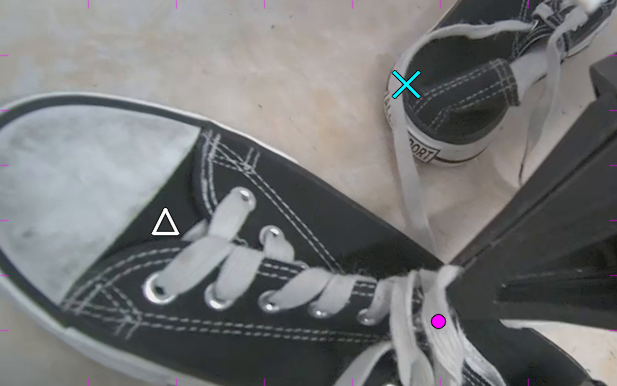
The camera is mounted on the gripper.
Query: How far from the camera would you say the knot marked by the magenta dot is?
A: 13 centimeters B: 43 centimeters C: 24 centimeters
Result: A
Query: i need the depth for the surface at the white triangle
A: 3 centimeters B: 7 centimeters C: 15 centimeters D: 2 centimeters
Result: C
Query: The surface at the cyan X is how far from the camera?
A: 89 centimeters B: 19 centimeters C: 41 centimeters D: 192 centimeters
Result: B
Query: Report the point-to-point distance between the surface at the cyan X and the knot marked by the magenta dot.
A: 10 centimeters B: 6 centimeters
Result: A
